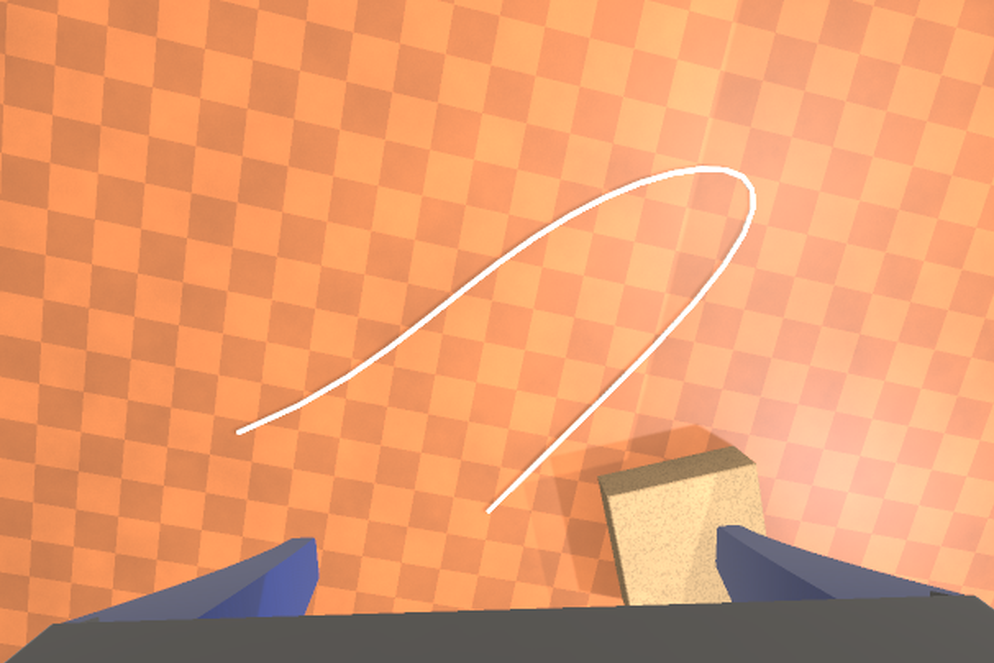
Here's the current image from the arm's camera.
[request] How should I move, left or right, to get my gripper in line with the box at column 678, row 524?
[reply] right
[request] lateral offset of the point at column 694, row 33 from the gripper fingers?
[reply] right by 10.0 cm
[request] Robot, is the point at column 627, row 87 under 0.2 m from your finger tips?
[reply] no
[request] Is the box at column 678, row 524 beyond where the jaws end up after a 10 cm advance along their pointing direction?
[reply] yes
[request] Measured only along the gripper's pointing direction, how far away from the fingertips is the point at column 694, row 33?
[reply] 24.8 cm
